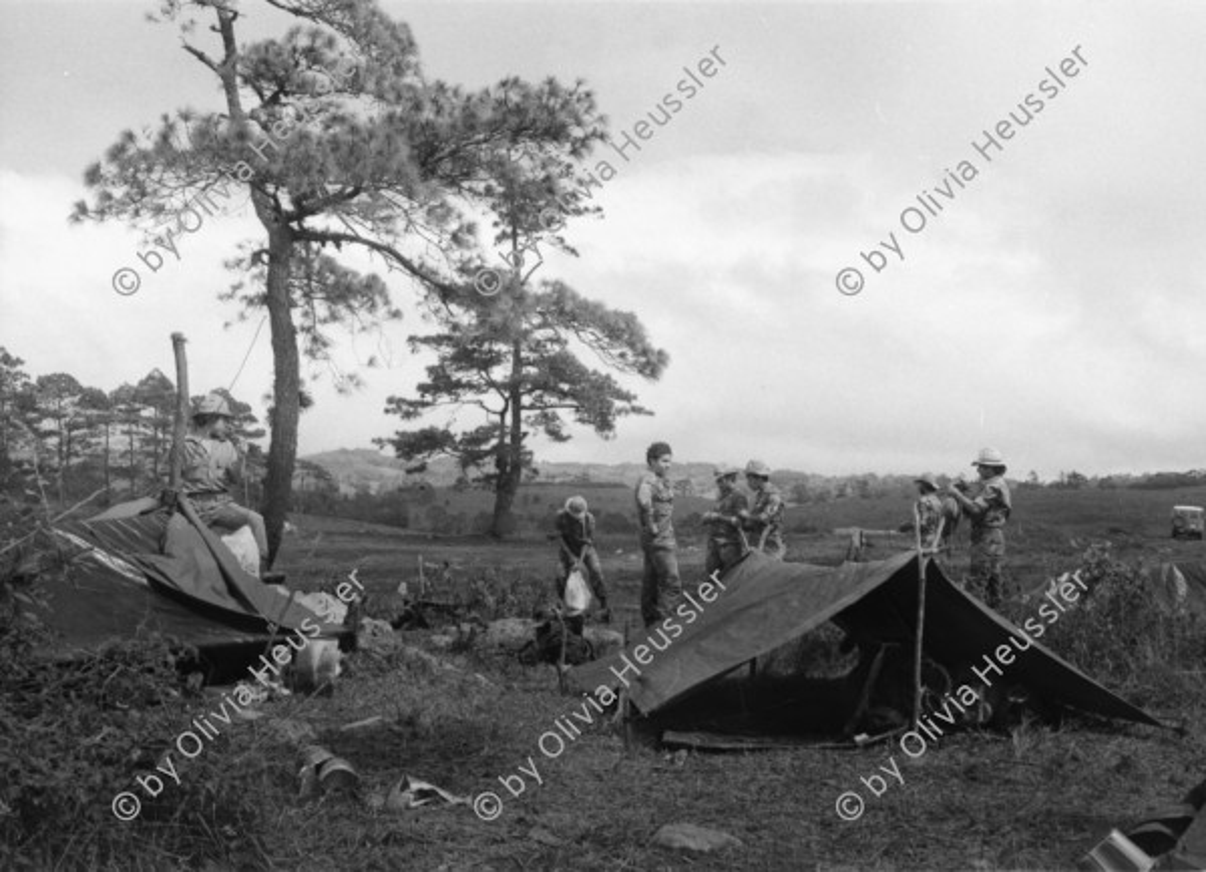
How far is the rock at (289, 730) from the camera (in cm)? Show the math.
Opposite edges: (265, 729), (316, 734)
Actual size ≈ 23.2 cm
Apparent size = √((316 − 265)² + (734 − 729)²) = 51 px
Focal length ≈ 1280 px
Depth = focal length × actual size ÷ apparent size = 1280 × 23.2 ÷ 51 = 582.3 cm
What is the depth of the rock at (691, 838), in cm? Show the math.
Opposite edges: (654, 833), (739, 845)
Actual size ≈ 32.7 cm
Apparent size = √((739 − 654)² + (845 − 833)²) = 86 px
Depth = focal length × actual size ÷ apparent size = 1280 × 32.7 ÷ 86 = 486.7 cm
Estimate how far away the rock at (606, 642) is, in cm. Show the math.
Opposite edges: (584, 638), (624, 638)
Actual size ≈ 29.8 cm
Apparent size = 624 − 584 = 40 px
Depth = focal length × actual size ÷ apparent size = 1280 × 29.8 ÷ 40 = 953.6 cm
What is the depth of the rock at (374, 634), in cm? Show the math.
Opposite edges: (357, 637), (396, 638)
Actual size ≈ 27.9 cm
Apparent size = √((396 − 357)² + (638 − 637)²) = 39 px
Depth = focal length × actual size ÷ apparent size = 1280 × 27.9 ÷ 39 = 915.7 cm
